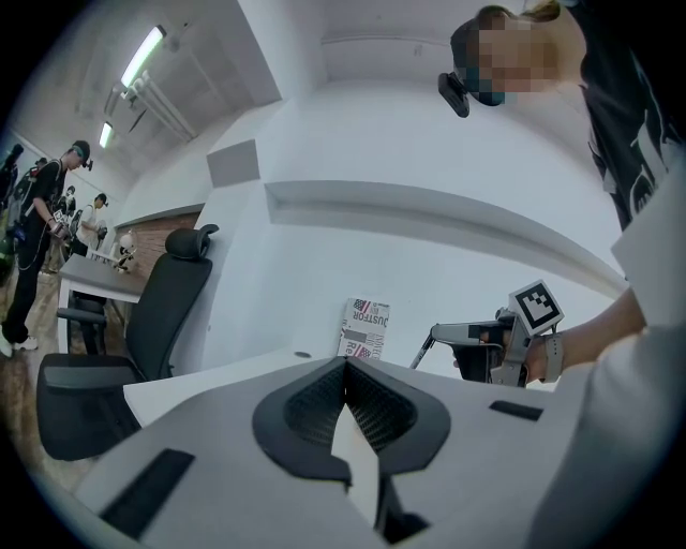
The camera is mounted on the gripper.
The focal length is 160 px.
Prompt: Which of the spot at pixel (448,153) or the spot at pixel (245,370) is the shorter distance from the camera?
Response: The spot at pixel (245,370)

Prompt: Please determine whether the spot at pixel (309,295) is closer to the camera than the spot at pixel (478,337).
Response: Nope

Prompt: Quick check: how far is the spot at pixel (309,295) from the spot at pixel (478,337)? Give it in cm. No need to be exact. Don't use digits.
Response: Sixty-three centimetres

